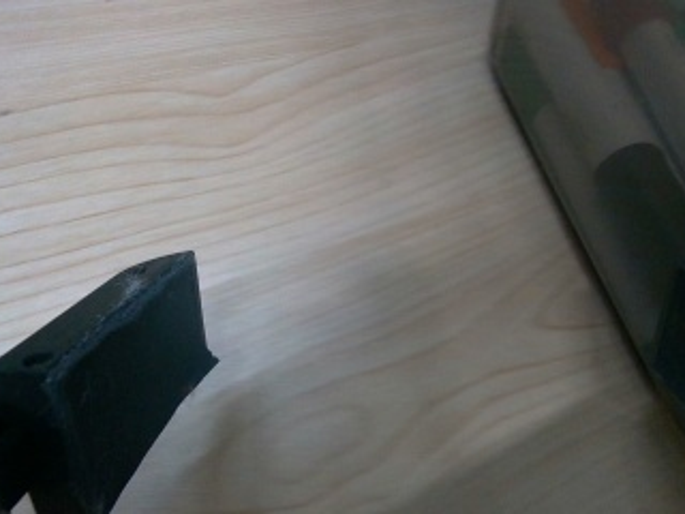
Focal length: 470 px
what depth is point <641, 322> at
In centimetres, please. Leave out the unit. 10.2
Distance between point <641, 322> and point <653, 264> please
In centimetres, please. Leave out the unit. 1.7
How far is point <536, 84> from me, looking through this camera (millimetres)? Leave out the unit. 140
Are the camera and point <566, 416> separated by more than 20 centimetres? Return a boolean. false
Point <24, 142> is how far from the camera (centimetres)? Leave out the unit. 15.1
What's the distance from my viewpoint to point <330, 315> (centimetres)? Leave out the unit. 12.3
